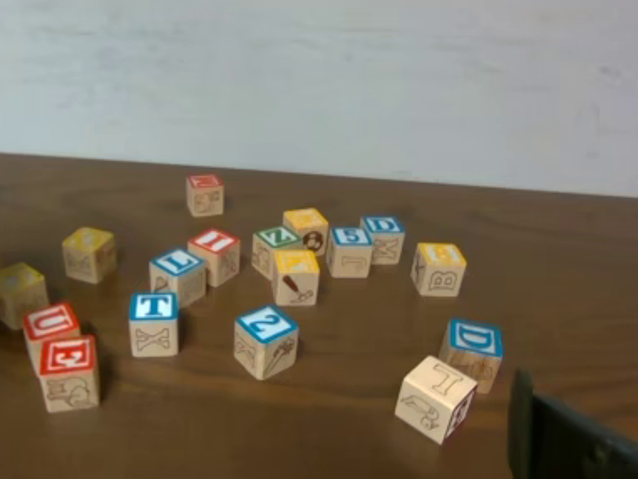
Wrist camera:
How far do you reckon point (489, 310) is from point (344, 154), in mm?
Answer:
259 mm.
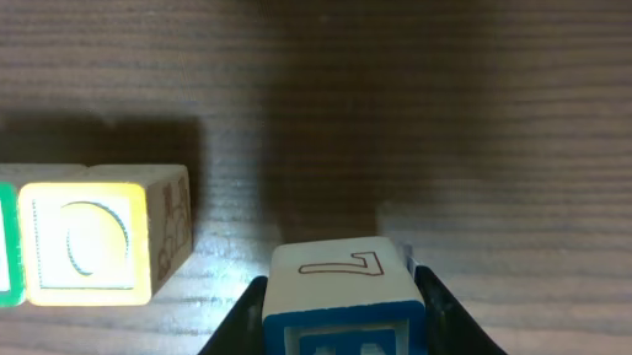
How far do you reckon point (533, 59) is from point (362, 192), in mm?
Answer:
65 mm.
